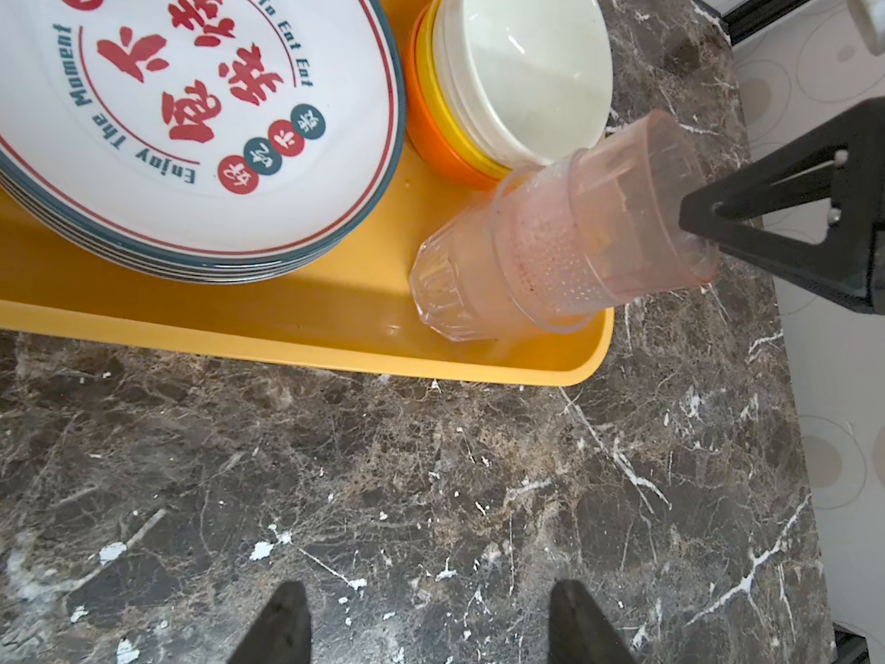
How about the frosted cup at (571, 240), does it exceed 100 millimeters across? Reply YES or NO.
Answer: NO
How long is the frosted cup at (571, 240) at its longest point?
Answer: around 154 millimeters
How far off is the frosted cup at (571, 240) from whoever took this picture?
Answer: Around 225 millimeters.
